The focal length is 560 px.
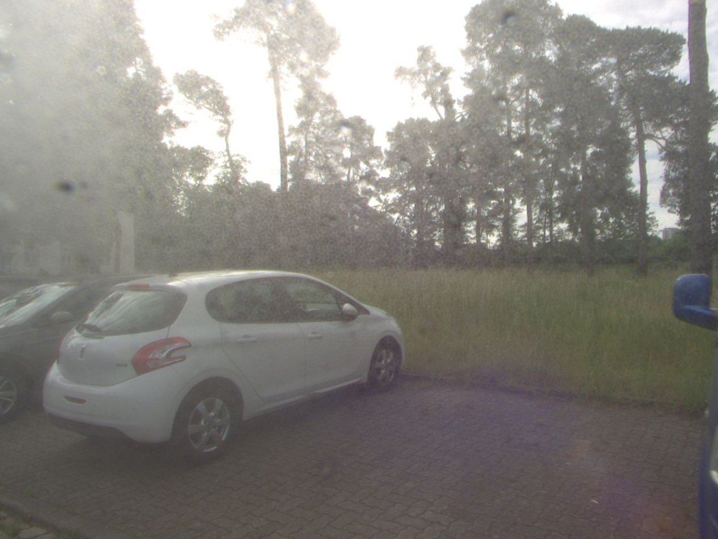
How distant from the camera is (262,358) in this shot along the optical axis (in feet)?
16.6

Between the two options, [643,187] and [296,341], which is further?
[643,187]

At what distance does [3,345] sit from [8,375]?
0.30 meters

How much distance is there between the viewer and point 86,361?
15.5ft

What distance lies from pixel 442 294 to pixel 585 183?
35987mm

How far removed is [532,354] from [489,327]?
1708mm

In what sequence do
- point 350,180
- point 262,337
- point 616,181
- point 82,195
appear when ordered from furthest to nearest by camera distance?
1. point 350,180
2. point 616,181
3. point 82,195
4. point 262,337

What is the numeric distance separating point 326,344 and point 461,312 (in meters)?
5.78

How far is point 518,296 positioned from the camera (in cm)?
1092

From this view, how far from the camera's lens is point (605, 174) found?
49.9 metres

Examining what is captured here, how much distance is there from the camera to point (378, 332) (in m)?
6.53

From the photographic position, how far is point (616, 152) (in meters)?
40.0

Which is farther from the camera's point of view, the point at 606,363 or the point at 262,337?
the point at 606,363

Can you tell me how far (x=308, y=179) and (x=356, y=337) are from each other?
204 ft

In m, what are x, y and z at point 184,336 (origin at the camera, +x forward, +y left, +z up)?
(4.55, 1.36, -0.51)

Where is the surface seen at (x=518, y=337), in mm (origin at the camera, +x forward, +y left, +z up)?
(8615, -2508, -1024)

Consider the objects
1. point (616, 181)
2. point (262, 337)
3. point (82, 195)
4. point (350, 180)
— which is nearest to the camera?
point (262, 337)

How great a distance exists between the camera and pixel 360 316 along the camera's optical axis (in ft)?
20.8

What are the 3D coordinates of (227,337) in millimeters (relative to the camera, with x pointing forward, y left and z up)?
(4785, 1086, -548)

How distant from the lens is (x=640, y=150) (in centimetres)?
4128

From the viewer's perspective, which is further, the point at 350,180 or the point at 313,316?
the point at 350,180

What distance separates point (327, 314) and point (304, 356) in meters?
0.59

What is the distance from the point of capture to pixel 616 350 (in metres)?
7.13
